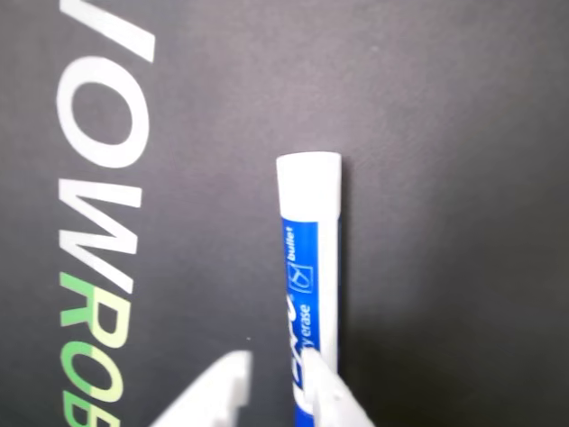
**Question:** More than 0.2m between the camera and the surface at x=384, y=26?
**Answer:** no

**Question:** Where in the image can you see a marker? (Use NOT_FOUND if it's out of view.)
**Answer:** x=307, y=258

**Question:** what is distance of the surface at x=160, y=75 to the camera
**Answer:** 0.104m

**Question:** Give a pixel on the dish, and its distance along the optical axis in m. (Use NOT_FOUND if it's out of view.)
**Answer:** NOT_FOUND

